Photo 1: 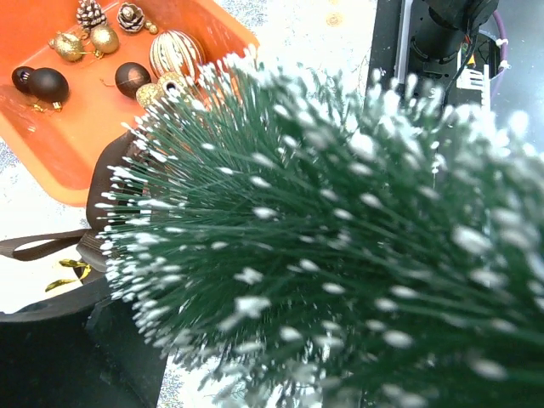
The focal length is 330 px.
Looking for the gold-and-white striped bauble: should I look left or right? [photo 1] left
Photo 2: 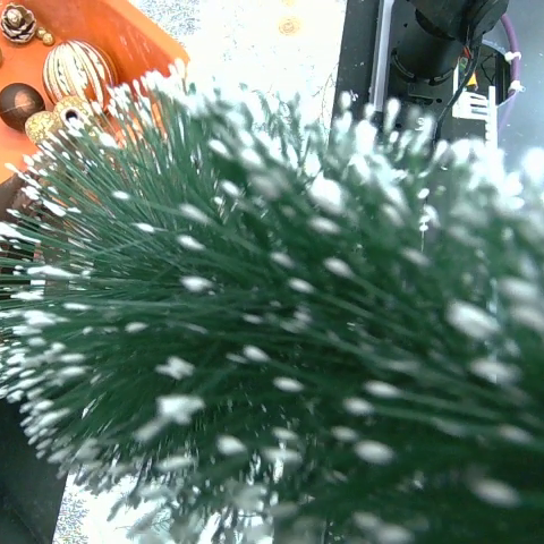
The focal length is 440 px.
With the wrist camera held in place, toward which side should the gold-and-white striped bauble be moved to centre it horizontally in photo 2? right
